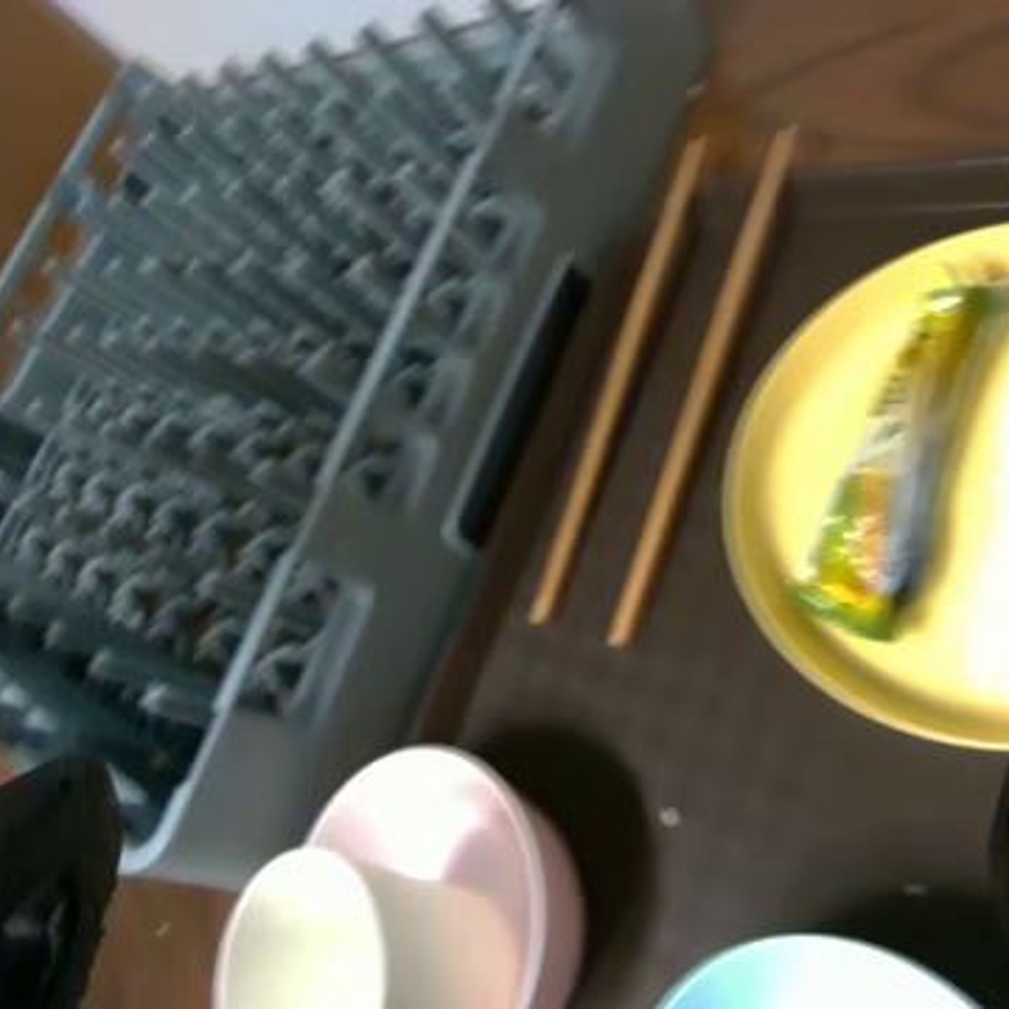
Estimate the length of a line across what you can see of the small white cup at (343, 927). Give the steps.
Actual size ≈ 9.6 cm
Edges: (228, 927), (508, 927)
Size in pixels = 508 - 228 = 280 px
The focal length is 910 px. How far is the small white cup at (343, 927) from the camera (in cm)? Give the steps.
Distance from the camera = focal length * actual size / size in pixels = 910 * 9.6 / 280 = 31.2 cm
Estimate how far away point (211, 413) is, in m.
0.59
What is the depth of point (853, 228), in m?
0.38
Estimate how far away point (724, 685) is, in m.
0.33
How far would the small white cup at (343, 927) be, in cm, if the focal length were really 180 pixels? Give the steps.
Distance from the camera = focal length * actual size / size in pixels = 180 * 9.6 / 280 = 6.2 cm
